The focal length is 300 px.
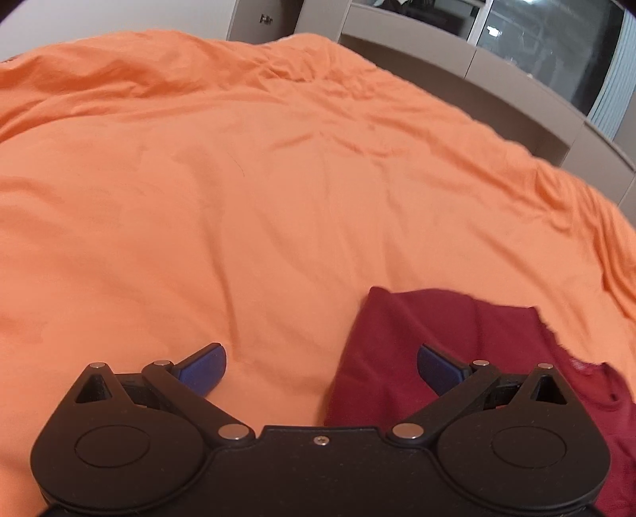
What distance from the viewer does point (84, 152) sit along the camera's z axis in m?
0.205

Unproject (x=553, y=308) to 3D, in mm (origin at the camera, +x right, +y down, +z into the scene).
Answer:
(295, 43, 296)

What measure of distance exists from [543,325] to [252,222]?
312 mm

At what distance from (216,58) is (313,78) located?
0.337 m

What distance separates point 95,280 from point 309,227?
0.177 metres

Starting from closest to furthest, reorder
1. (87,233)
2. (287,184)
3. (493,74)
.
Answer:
(87,233) < (287,184) < (493,74)

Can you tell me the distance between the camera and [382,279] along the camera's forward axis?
0.816ft

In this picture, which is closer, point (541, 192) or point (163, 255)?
point (163, 255)

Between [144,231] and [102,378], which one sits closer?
[102,378]

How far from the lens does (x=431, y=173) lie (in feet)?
1.543

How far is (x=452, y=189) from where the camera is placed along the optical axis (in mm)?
454

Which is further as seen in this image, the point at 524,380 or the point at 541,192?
the point at 541,192

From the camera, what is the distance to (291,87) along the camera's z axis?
58.4 centimetres

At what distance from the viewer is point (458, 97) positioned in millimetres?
1274

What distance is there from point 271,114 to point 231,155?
0.616ft

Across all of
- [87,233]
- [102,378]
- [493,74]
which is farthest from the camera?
[493,74]

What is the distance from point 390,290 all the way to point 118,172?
0.271m

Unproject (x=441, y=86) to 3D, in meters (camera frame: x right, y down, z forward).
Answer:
(0.639, -1.014, 1.280)

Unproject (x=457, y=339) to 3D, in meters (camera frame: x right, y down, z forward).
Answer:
(0.106, 0.050, 0.214)

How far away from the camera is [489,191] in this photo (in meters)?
0.501

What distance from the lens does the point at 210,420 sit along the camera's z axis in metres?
0.064

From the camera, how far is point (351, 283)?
0.766 feet
